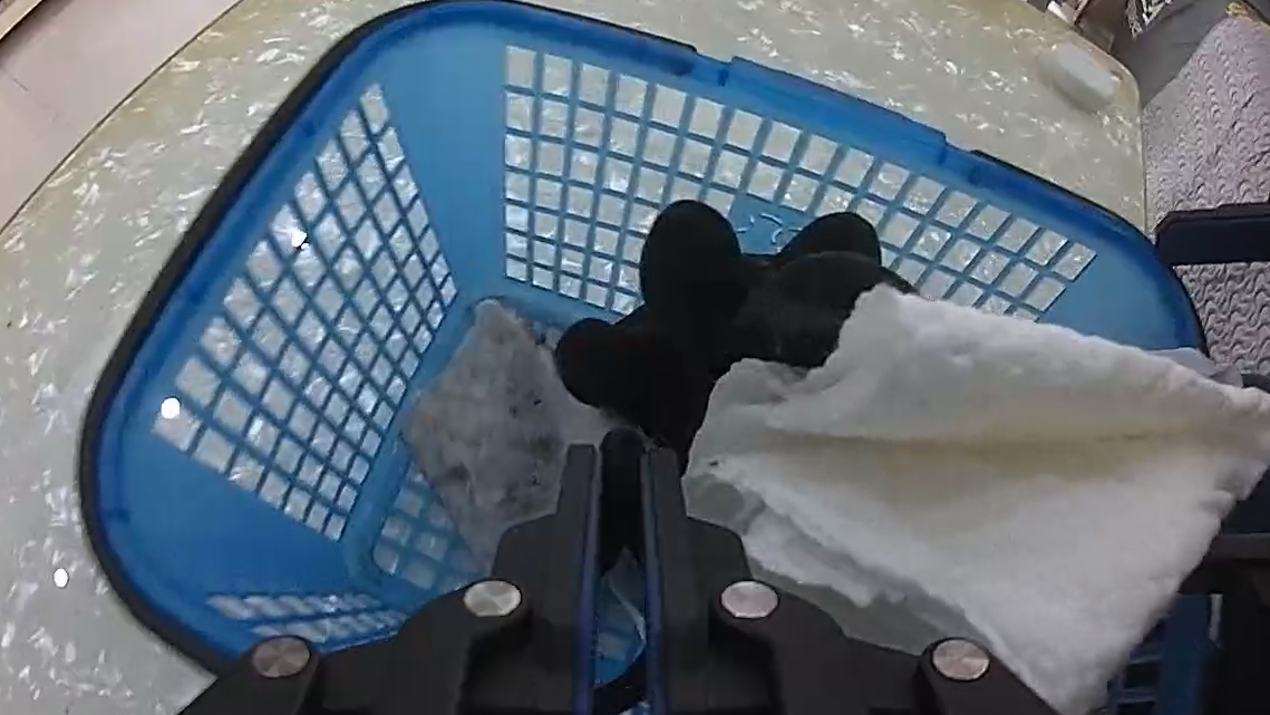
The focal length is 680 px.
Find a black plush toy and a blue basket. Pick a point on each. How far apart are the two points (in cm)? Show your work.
Black plush toy: pixel (685, 329), depth ≈ 15.1 cm
Blue basket: pixel (468, 153), depth ≈ 20.7 cm
Offset across the image ≈ 8.0 cm
Depth offset = 20.7 − 15.1 = 5.6 cm
Distance = √(offset across the image² + depth offset²) = √(8.0² + 5.6²) = 9.8 cm
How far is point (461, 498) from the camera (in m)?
0.216
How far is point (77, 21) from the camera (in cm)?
95.5
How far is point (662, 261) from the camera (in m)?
0.149
